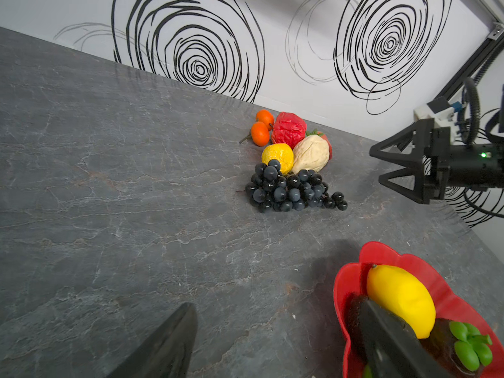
Along where the gripper points, the separation between its tips and the yellow lemon located at (396, 290) is 10.6 centimetres.
Along the tool axis, the red flower-shaped fruit bowl located at (377, 253) sits beyond the tool tip by 16.2 centimetres.
To grasp the yellow lemon located at (396, 290), the jaws have to slide right.
Compared with the jaws, the red flower-shaped fruit bowl located at (377, 253) is off to the right.
